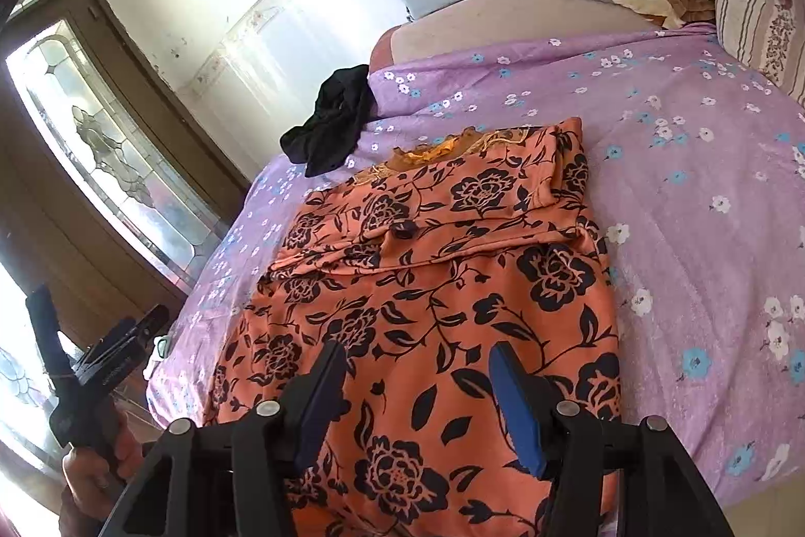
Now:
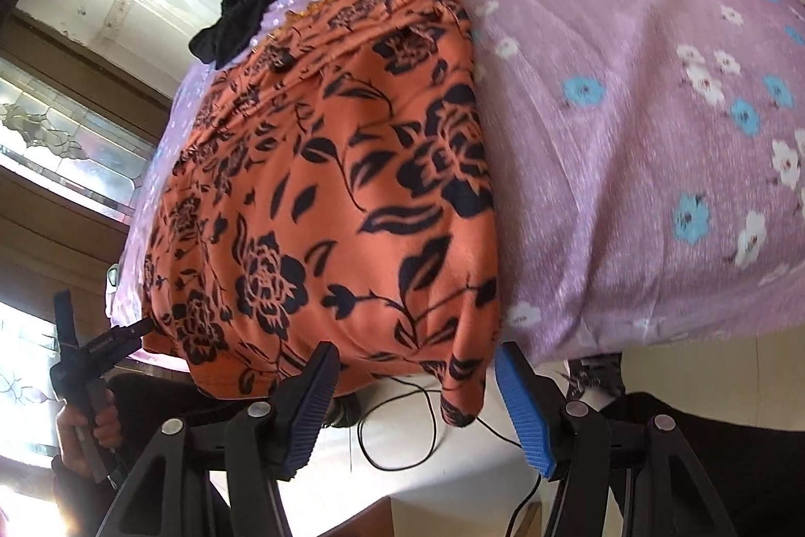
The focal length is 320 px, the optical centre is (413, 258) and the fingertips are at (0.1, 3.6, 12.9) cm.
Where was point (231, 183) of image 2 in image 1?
[355, 364]
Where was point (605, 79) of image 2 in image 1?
[713, 352]
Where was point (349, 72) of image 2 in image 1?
[499, 295]
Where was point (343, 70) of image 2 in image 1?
[488, 284]
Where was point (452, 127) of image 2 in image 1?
[601, 399]
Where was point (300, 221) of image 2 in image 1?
[449, 445]
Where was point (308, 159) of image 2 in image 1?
[462, 388]
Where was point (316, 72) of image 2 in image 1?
[446, 260]
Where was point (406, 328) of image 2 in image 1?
[529, 536]
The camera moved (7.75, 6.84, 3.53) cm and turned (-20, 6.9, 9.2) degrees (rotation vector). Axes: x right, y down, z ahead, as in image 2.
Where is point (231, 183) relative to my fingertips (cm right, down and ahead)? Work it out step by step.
Match in image 1: (355, 364)
Lens distortion: too large to triangulate
Depth by eye ≈ 22.7 cm
Right of the camera ≈ -15.0 cm
Down from the camera ≈ -6.2 cm
Offset = (right, down, depth) - fingertips = (-15.0, -6.2, 22.7) - (0.1, 3.6, 12.9) = (-15.1, -9.8, 9.8) cm
Would the fingertips close on that exact spot? no
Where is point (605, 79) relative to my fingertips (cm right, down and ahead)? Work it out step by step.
Match in image 1: (713, 352)
Lens distortion: too large to triangulate
Depth by eye ≈ 11.9 cm
Right of the camera ≈ 9.6 cm
Down from the camera ≈ -8.9 cm
Offset = (right, down, depth) - fingertips = (9.6, -8.9, 11.9) - (0.1, 3.6, 12.9) = (9.5, -12.5, -1.0) cm
Would the fingertips close on that exact spot? no
